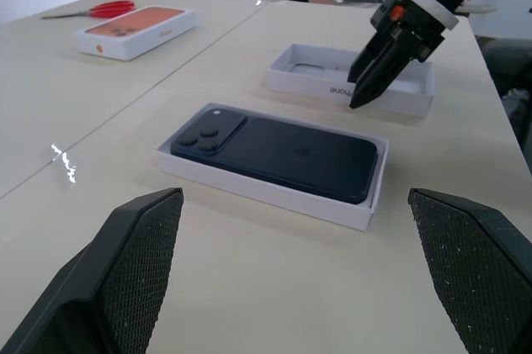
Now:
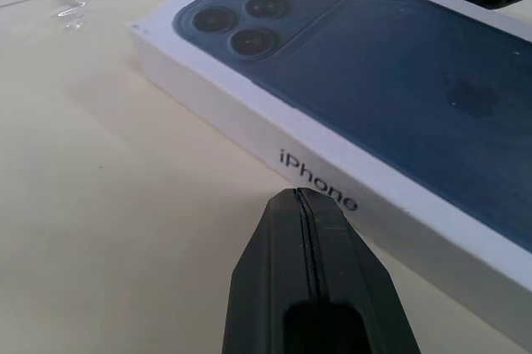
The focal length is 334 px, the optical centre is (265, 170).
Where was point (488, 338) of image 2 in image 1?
[322, 234]
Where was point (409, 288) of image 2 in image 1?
[288, 225]
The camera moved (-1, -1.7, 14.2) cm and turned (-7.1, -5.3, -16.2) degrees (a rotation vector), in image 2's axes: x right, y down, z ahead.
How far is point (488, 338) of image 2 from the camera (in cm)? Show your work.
Same point in image 1: (322, 234)
Lens distortion: small
Corrected for the turn = (322, 234) rotated by (7.1, 5.3, 16.2) degrees = (338, 211)
Parallax in x = 338 - 488 = -150 px
Pixels from centre = 338 - 265 = 73 px
Depth = (focal length * move right - pixels from centre * move ahead) / parallax = (334 * (-1) - 73 * 14.2) / (-150) = (-334 - 1036.6) / (-150) = -1370.6 / (-150) = 9.1 cm
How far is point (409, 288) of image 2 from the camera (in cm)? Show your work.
Same point in image 1: (288, 225)
Lens distortion: small
Corrected for the turn = (288, 225) rotated by (7.1, 5.3, 16.2) degrees = (308, 192)
Parallax in x = 308 - 409 = -101 px
Pixels from centre = 308 - 265 = 43 px
Depth = (focal length * move right - pixels from centre * move ahead) / parallax = (334 * (-1) - 43 * 14.2) / (-101) = (-334 - 610.6) / (-101) = -944.6 / (-101) = 9.4 cm
